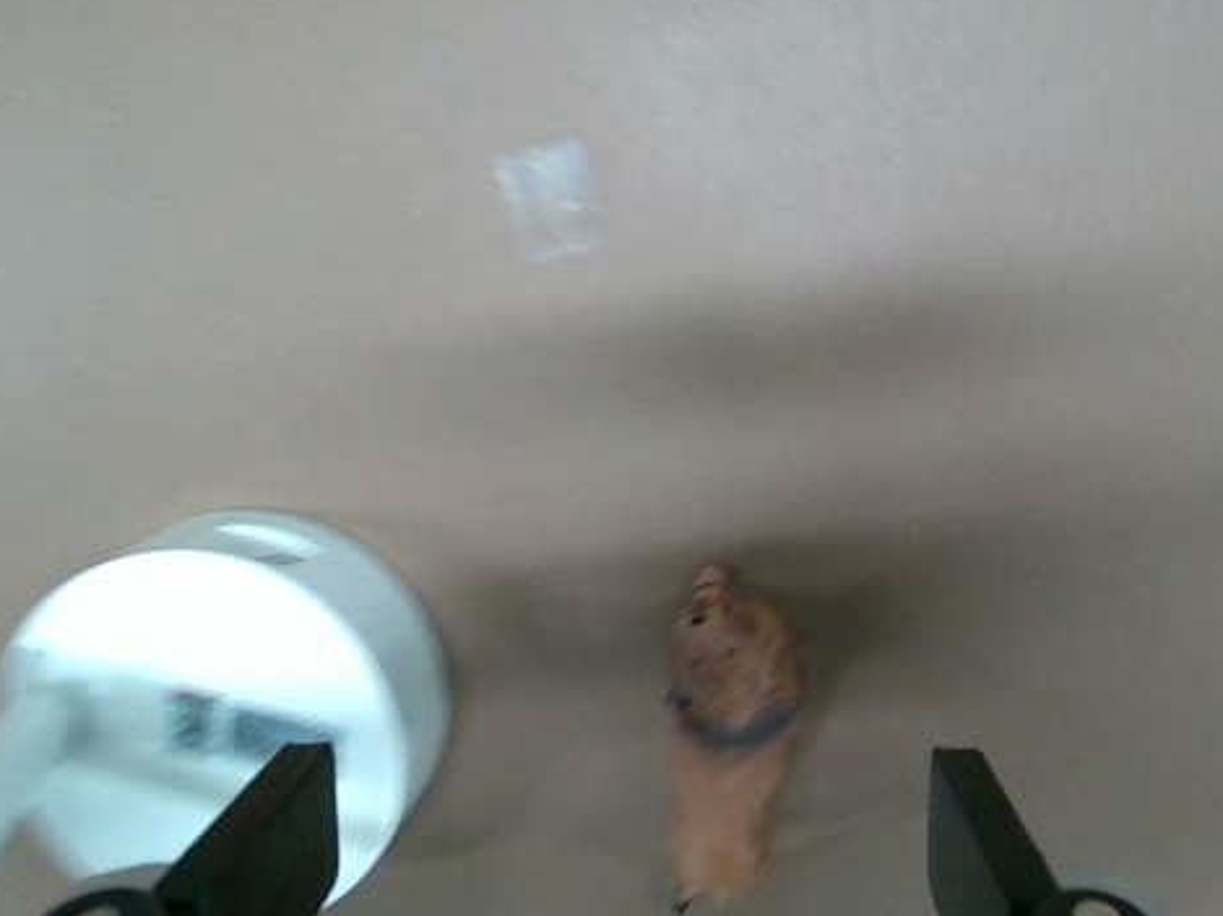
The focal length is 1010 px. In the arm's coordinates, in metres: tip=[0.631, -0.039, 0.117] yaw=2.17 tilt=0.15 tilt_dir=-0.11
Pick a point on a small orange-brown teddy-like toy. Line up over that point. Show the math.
Small orange-brown teddy-like toy: at (735, 657)
Where the gripper would land: (709, 514)
Error right in the image: about 0.012 m
Error up in the image: about -0.012 m
Image right, in the arm's axes = (cos(yaw), sin(yaw)) = (cos(2.17), sin(2.17)) = (-0.564, 0.826)
Image up, in the arm's axes = (-sin(yaw), cos(yaw)) = (-0.826, -0.564)
Move = error right * image right + error up * image up = 0.012 * (-0.564, 0.826) + (-0.012) * (-0.826, -0.564) = (0.003, 0.017) m
Target = tip + move = (0.631, -0.039) + (0.003, 0.017) = (0.634, -0.022) m
Length of the move = sqrt(0.003^2 + 0.017^2) = 0.017 m
Lined up to begin with (within 0.02 m)? 0.017 < 0.02, so yes
